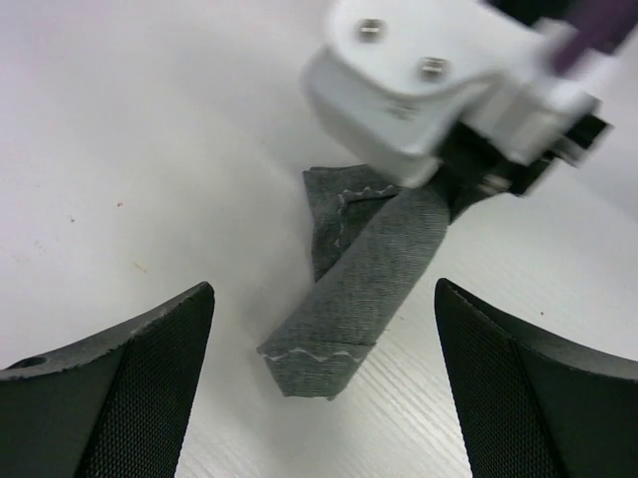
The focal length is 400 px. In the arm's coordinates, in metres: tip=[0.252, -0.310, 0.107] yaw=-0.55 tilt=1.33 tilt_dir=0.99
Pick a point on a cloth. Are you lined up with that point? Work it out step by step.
Cloth: pixel (380, 231)
Spot straight below the gripper: (310, 325)
Gap right in the picture ≈ 0.039 m
Gap up in the picture ≈ 0.053 m
Picture right, in the arm's axes = (cos(yaw), sin(yaw)) = (cos(-0.55), sin(-0.55)) = (0.853, -0.523)
Picture up, in the arm's axes = (-sin(yaw), cos(yaw)) = (0.523, 0.853)
Move = gap right × picture right + gap up × picture up = 0.039 × (0.853, -0.523) + 0.053 × (0.523, 0.853) = (0.061, 0.025) m
New position = tip + move = (0.252, -0.310) + (0.061, 0.025) = (0.313, -0.285) m
Distance to move = √(0.061² + 0.025²) = 0.066 m
Lined up (within 0.02 m)? 0.066 ≥ 0.02, so no
